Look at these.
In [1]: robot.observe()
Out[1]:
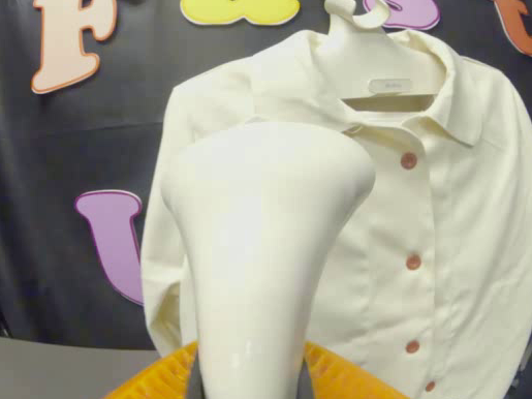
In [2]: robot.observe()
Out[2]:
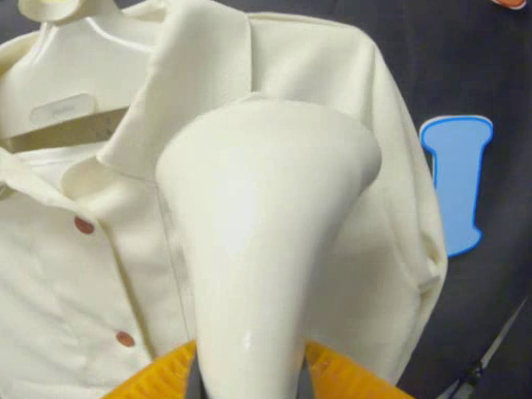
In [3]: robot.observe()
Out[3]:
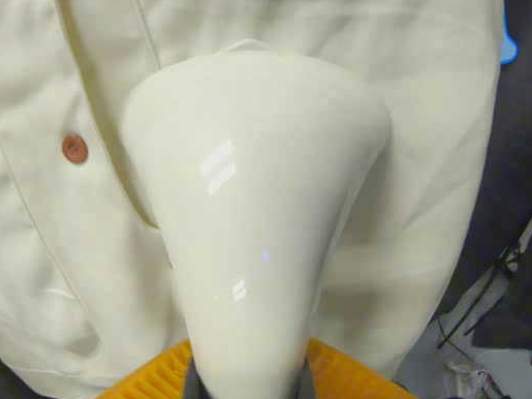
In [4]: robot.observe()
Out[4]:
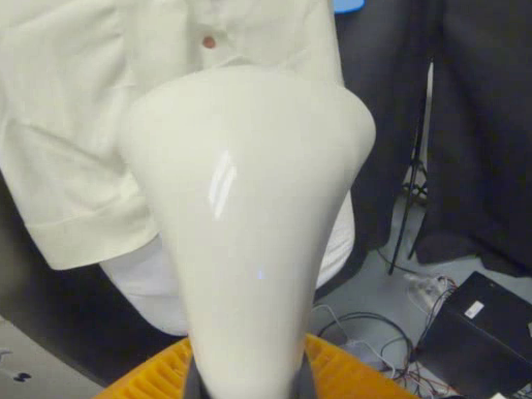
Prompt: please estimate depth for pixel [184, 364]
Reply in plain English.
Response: From the viewpoint of this photo, pixel [184, 364] is 4.5 inches away.

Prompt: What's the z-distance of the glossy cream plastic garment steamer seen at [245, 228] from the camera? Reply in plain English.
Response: The distance between the camera and the glossy cream plastic garment steamer seen at [245, 228] comes out to 4.1 inches.

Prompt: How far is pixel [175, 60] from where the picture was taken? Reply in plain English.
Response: Pixel [175, 60] lies at roughly 11.9 inches from the camera.

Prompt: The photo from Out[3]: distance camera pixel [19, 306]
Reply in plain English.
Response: Along the camera's viewing axis, pixel [19, 306] is 8.4 inches out.

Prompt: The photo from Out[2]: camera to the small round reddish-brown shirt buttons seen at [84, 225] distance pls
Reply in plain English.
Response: The small round reddish-brown shirt buttons seen at [84, 225] sits 7.0 inches from the camera.

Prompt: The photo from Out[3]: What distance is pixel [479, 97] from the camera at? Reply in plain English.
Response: Pixel [479, 97] sits 5.8 inches from the camera.

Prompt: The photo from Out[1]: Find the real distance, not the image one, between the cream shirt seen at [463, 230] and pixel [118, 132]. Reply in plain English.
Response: The direct distance between the cream shirt seen at [463, 230] and pixel [118, 132] works out to 21.4 inches.

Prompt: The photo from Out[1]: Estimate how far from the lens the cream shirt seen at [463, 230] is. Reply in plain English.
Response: The range from the camera to the cream shirt seen at [463, 230] is 10.5 inches.

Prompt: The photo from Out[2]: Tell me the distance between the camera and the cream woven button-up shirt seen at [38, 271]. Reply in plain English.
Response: The distance between the camera and the cream woven button-up shirt seen at [38, 271] comes out to 7.4 inches.

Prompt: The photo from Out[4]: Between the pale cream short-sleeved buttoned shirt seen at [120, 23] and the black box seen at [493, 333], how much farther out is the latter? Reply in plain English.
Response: From the viewpoint, the black box seen at [493, 333] is farther than the pale cream short-sleeved buttoned shirt seen at [120, 23] by approximately 13.7 inches.

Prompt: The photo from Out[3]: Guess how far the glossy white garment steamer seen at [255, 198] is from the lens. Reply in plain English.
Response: The glossy white garment steamer seen at [255, 198] sits 4.2 inches from the camera.

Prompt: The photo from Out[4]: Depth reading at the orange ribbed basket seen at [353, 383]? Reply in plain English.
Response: The estimated depth of the orange ribbed basket seen at [353, 383] from the camera is 3.7 inches.

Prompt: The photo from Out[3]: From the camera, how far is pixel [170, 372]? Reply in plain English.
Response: From the lens, pixel [170, 372] is about 4.1 inches away.

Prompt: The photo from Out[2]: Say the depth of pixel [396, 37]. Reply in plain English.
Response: The camera depth at pixel [396, 37] is 17.8 inches.

